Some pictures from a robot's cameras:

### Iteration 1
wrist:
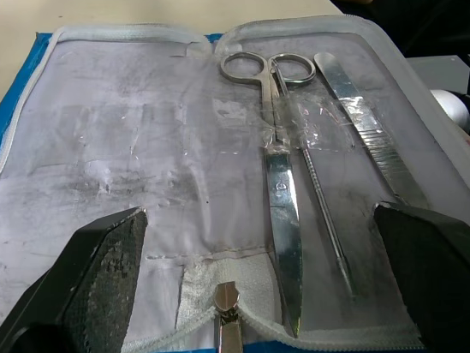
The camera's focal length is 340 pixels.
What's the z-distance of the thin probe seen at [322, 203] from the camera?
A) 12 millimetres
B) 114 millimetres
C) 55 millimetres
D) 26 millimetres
B
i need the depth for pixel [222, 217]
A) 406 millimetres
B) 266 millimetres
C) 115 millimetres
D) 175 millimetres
C
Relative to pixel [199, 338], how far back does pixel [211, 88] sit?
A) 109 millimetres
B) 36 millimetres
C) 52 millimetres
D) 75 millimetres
D
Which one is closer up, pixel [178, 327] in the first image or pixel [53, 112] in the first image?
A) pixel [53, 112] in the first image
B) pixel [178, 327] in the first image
B
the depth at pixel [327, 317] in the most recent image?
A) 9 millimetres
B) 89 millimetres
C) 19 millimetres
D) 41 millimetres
B

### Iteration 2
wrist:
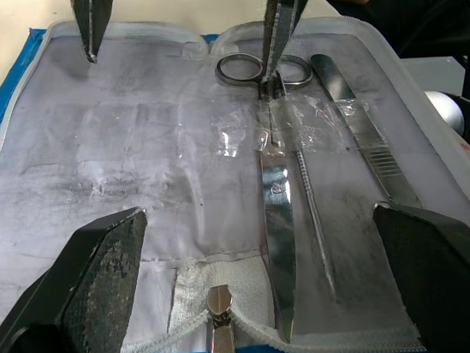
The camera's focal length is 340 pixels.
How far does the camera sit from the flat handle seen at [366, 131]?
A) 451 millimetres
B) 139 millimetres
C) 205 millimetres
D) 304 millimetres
B
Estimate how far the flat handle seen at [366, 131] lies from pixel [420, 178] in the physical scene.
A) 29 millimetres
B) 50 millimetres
A

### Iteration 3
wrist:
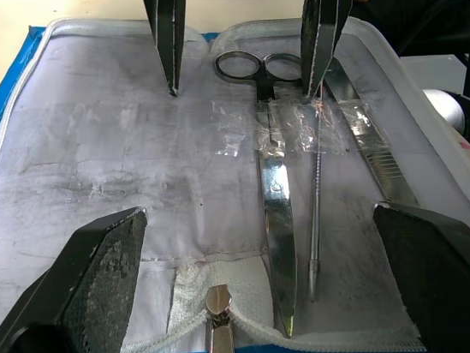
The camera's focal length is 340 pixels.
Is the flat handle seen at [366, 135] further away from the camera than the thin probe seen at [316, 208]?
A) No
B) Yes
B

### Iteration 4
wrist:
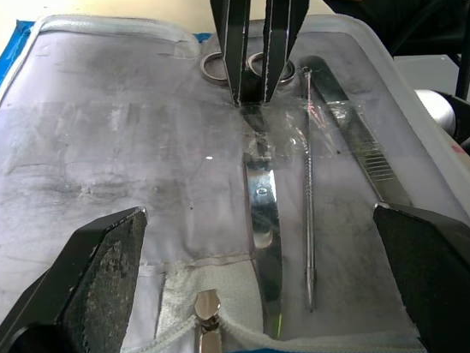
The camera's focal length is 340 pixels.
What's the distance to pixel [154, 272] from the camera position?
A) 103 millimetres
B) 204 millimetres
A

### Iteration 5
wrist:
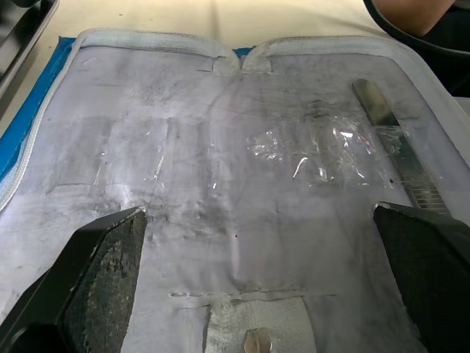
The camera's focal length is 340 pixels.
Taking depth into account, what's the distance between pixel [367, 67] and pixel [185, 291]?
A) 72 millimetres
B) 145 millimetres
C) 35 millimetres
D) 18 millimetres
B
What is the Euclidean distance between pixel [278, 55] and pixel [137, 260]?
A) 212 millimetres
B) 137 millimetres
B
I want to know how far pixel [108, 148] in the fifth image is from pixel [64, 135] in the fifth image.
22 millimetres.
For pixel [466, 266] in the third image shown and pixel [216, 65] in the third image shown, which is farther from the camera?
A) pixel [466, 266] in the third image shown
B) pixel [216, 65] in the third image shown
B
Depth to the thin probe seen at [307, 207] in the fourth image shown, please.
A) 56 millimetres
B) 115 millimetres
B
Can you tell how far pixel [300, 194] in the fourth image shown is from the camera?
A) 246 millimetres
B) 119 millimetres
B
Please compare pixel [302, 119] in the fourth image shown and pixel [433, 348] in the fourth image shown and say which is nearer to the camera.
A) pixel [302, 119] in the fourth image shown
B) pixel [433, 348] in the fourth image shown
B
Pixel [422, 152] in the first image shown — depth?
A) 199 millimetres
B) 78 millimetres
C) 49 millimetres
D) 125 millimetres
D
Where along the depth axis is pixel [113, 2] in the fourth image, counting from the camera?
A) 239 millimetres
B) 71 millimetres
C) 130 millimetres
A
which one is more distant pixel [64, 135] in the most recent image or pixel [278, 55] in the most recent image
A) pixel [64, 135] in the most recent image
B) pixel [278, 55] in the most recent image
B
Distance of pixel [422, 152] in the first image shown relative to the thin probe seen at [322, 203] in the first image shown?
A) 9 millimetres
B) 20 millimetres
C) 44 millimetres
C
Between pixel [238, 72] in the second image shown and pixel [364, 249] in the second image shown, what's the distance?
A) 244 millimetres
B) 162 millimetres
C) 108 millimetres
C
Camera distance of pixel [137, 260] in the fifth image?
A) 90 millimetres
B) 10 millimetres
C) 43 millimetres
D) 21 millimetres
A
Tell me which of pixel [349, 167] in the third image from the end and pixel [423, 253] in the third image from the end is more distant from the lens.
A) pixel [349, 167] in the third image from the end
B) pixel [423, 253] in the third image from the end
A
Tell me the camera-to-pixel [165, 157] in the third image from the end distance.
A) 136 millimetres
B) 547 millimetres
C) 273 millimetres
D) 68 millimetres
A
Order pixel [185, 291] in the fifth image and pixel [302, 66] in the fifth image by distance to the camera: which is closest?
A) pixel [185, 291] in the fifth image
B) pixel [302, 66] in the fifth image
A
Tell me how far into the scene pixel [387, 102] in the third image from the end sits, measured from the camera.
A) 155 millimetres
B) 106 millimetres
A
